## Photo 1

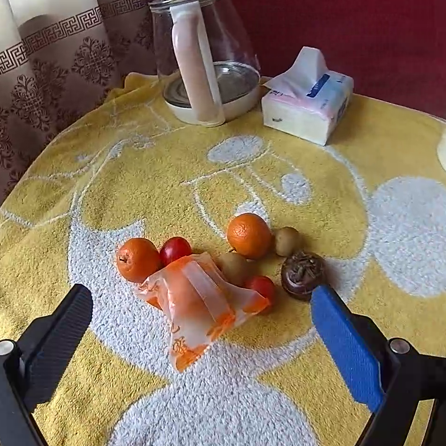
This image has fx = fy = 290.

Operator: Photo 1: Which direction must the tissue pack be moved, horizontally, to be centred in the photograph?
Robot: left
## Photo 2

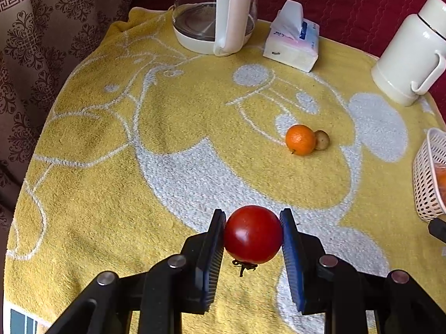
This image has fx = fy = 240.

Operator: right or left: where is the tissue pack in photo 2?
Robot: right
